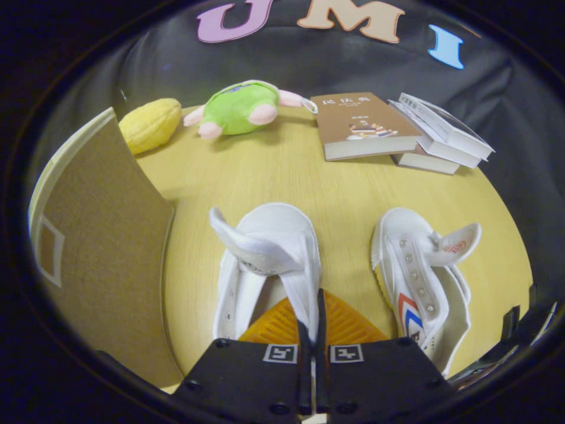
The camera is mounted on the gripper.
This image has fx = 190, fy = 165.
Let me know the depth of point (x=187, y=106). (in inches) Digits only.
25.5
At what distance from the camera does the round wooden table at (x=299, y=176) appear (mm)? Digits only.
276
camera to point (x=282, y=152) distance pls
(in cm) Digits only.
31.0
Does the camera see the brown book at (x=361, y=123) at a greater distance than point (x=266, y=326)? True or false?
true
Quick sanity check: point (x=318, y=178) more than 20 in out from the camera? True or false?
false
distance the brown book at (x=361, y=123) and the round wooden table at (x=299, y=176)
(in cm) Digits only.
16.3
